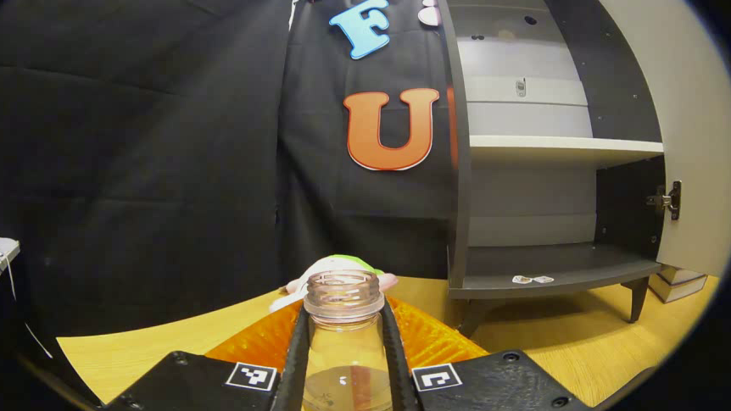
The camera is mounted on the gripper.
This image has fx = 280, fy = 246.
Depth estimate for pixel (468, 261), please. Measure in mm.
413 millimeters
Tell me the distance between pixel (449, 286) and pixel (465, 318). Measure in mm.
71 millimeters
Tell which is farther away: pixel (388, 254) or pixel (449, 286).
Pixel (388, 254)
